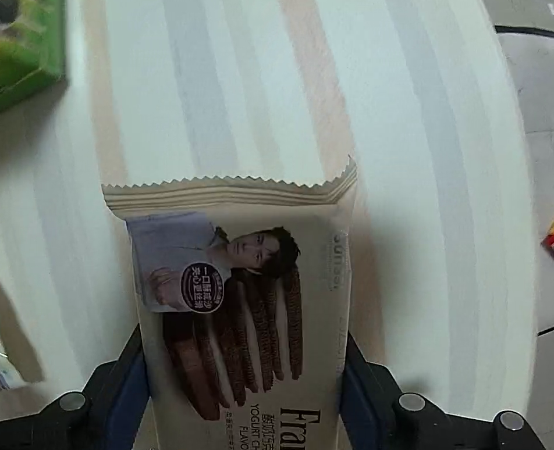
Operator: I'd like the distance from the camera to the cream Franzzi chocolate cookie pack at (243, 309). [inches]
Robot: Approx. 3.4 in
Operator: Check if the surface at (83, 258) is closer to camera than the surface at (302, 359).
Robot: No
Operator: Which of these two is further from the camera: the surface at (20, 163), the surface at (263, 291)?
Robot: The surface at (20, 163)
